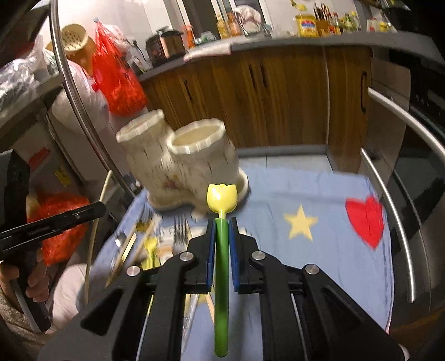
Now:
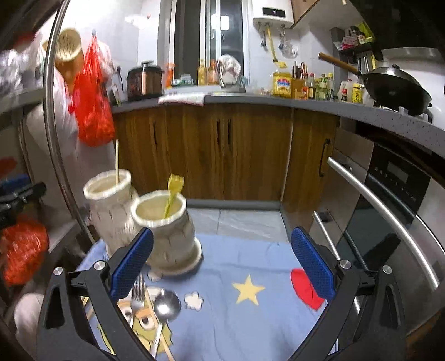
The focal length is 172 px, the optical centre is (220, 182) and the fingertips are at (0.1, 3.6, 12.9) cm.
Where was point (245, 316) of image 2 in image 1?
[299, 253]
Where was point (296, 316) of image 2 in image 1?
[353, 254]
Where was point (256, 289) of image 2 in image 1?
[309, 221]
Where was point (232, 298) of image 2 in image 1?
[283, 231]
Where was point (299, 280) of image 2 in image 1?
[356, 213]
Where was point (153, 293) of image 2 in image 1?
[196, 234]
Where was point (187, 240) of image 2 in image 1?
[231, 168]
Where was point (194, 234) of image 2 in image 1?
[237, 160]
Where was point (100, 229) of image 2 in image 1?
[136, 171]
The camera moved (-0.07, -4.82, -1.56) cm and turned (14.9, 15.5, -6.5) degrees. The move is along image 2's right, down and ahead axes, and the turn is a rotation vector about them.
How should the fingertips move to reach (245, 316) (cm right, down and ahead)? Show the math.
Same point in image 1: (299, 253)
Lens distortion: too large to triangulate
Depth ≈ 18.3 cm
Right of the camera ≈ 3.5 cm
Down from the camera ≈ 18.9 cm
Offset = (right, down, depth) − fingertips = (3.5, 18.9, 18.3) − (0.1, 3.6, 12.9) = (3.4, 15.3, 5.4) cm
Is that point where the fingertips would close? no
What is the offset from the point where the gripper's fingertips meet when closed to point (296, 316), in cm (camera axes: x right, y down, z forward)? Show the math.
Same point in image 1: (353, 254)
Lens distortion: too large to triangulate
Depth ≈ 17.1 cm
Right of the camera ≈ 10.9 cm
Down from the camera ≈ 19.3 cm
Offset = (right, down, depth) − fingertips = (10.9, 19.3, 17.1) − (0.1, 3.6, 12.9) = (10.8, 15.7, 4.2) cm
Is that point where the fingertips would close? no
